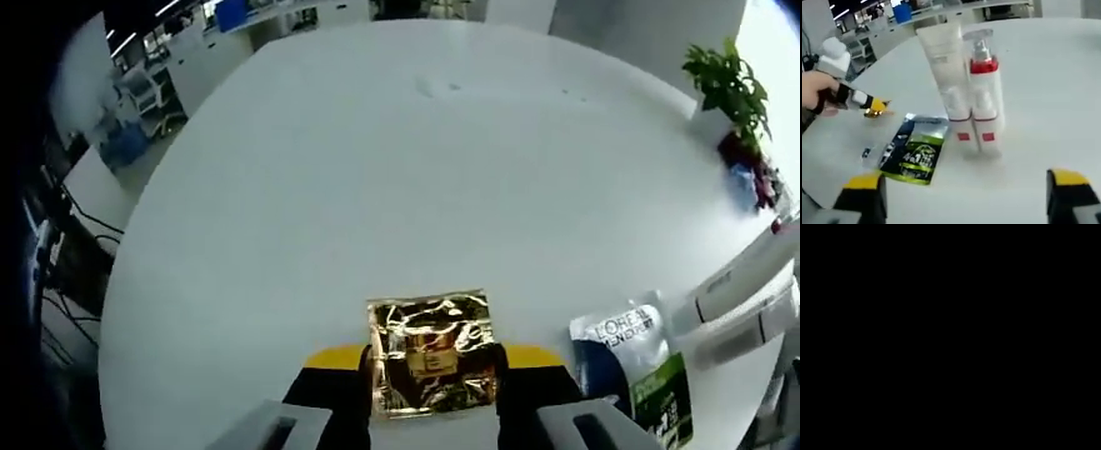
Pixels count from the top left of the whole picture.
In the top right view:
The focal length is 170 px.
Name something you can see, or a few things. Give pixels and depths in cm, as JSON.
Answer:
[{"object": "small pale packet", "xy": [868, 150], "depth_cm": 33.1}, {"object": "white tube", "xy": [947, 78], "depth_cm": 23.3}, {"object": "pump bottle", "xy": [983, 94], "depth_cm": 18.9}]

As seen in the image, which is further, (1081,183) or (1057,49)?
(1057,49)

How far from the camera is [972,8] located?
206.1 centimetres

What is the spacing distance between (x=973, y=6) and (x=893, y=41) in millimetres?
1451

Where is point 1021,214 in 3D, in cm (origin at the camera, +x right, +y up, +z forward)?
(8.1, -12.6, 16.8)

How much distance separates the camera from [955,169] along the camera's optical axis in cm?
24.9

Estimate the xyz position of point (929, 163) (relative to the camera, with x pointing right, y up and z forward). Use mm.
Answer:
(-36, -83, 269)

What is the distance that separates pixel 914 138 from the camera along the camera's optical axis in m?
0.32

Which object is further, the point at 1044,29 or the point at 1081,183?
the point at 1044,29

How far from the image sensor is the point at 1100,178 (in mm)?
154

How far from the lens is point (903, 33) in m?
2.56

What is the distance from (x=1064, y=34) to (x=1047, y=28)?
0.12m

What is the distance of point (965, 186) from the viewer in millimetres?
223

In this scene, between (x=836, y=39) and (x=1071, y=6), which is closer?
(x=836, y=39)

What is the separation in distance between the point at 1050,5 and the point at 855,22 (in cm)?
565.8

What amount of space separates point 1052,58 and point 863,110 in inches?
23.13

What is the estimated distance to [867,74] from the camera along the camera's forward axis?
2.491ft

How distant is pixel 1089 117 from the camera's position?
0.24m
